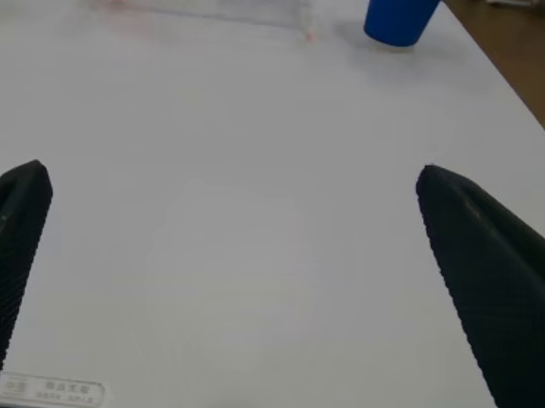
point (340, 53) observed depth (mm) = 495
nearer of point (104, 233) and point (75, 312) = point (75, 312)
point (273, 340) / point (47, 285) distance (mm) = 122
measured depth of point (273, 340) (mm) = 247
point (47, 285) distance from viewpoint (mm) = 238
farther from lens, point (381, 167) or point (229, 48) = point (229, 48)
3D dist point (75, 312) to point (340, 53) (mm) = 375
